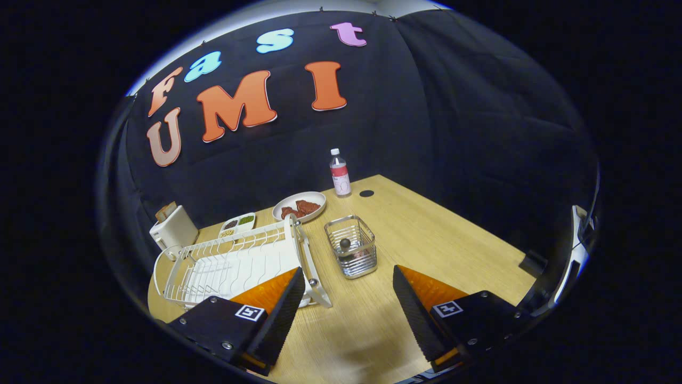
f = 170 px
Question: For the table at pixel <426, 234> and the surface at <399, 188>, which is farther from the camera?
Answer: The surface at <399, 188>.

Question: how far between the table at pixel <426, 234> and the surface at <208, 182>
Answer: 85.1 cm.

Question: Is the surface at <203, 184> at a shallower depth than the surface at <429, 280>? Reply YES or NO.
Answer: NO.

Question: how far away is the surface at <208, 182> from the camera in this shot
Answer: 60.2 cm.

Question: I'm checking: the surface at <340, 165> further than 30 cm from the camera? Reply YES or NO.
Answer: YES.

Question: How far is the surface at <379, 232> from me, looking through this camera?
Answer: 40.4 cm.

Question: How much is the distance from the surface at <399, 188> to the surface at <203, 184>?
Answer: 84.2 cm.

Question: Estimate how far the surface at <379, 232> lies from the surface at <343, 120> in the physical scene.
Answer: 56.4 cm.

